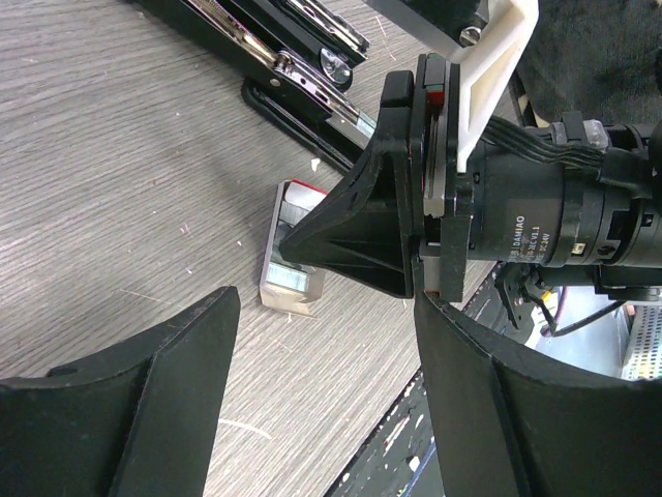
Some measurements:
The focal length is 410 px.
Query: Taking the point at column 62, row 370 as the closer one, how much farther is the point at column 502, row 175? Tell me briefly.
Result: The point at column 502, row 175 sits 7.6 centimeters further back.
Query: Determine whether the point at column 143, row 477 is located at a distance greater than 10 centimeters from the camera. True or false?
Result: False.
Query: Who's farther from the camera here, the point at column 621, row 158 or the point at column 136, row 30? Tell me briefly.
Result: The point at column 136, row 30 is more distant.
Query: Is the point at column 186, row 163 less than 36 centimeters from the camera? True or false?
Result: True.
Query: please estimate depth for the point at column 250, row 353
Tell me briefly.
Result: 23.8 centimeters or so.
